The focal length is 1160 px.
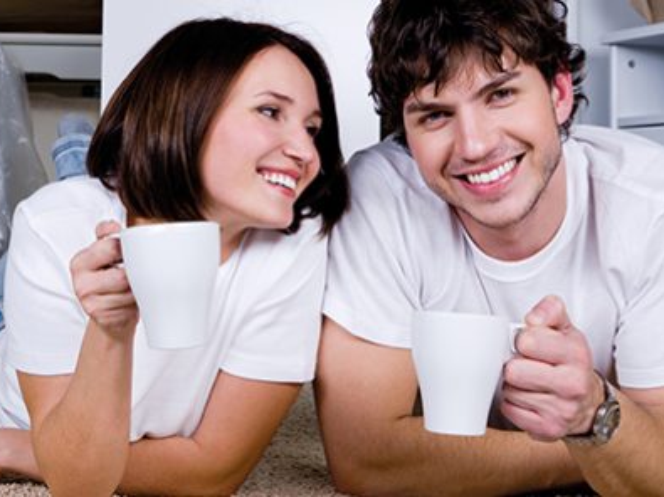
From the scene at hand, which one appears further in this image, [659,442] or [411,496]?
[411,496]

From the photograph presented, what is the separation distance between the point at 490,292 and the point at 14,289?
42 cm

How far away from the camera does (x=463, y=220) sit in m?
1.06

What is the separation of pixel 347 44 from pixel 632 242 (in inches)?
36.8

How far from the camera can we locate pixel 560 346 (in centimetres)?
70

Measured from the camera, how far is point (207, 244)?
677 millimetres

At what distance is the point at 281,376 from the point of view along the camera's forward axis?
1029 millimetres

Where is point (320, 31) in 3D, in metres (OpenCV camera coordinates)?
(-0.02, -0.35, 1.84)

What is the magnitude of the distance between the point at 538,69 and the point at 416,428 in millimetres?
330

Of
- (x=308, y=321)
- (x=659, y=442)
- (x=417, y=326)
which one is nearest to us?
(x=417, y=326)

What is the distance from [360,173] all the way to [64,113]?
208 centimetres

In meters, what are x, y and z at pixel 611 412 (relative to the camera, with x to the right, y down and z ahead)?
(0.18, 0.11, 0.78)

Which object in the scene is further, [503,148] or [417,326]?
[503,148]

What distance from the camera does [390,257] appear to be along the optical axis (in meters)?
1.05

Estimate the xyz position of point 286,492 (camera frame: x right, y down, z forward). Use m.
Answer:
(-0.05, 0.24, 1.16)

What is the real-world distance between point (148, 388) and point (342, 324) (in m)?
0.18

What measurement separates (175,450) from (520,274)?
348 millimetres

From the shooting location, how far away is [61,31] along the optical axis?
121 inches

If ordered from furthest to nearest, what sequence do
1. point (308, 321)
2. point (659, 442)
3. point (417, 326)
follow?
1. point (308, 321)
2. point (659, 442)
3. point (417, 326)

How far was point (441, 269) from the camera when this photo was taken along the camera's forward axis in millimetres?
1060

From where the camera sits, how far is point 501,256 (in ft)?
3.45

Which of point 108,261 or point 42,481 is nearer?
point 108,261

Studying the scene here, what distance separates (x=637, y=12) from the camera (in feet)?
6.73
